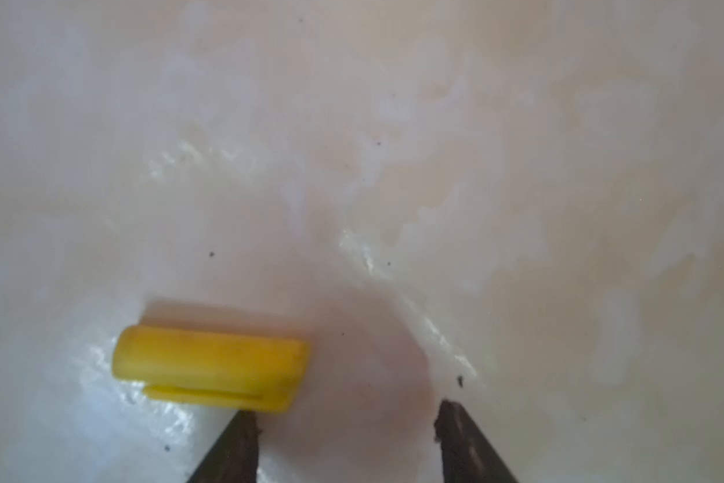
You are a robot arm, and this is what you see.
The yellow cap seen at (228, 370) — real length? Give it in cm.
4.3 centimeters.
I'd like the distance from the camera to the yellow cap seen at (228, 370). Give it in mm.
88 millimeters.
